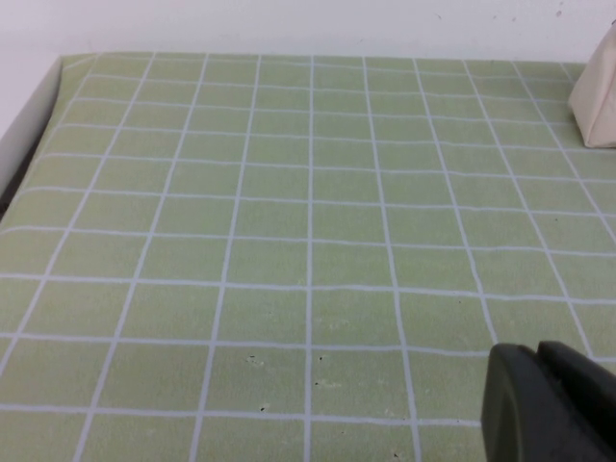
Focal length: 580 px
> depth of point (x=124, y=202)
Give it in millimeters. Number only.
390
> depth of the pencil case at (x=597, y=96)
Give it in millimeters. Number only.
445
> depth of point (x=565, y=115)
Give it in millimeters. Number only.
499
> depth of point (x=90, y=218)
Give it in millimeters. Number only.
376
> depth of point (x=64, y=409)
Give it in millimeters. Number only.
270
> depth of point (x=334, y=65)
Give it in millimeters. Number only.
564
